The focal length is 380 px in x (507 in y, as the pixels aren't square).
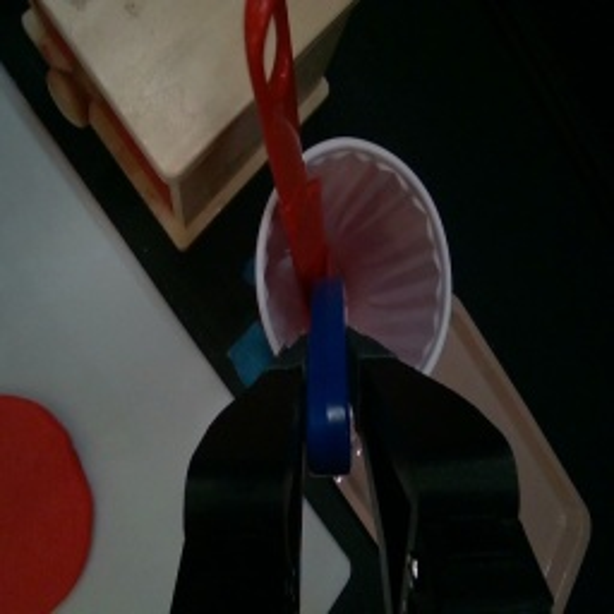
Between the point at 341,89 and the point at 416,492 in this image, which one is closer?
the point at 416,492

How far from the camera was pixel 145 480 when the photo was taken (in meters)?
0.23

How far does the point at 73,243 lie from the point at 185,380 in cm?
9.1

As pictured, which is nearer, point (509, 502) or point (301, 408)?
point (509, 502)

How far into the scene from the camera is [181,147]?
0.470ft

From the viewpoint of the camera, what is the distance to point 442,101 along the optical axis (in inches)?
12.60

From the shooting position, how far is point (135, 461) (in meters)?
0.23

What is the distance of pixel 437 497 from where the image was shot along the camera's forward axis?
7.2cm

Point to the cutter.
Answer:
(324, 377)

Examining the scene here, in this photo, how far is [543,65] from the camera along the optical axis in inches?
13.87

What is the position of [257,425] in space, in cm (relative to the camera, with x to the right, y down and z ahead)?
(-1.1, 1.9, 8.6)

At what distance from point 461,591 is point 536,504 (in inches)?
12.47

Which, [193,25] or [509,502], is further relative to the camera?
[193,25]

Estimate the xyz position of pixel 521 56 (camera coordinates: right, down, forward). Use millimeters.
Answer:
(199, -181, 347)

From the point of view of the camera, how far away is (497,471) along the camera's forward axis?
73mm

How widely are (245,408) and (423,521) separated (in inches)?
1.73

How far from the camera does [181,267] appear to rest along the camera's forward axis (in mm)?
248

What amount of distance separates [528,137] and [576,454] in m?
0.22
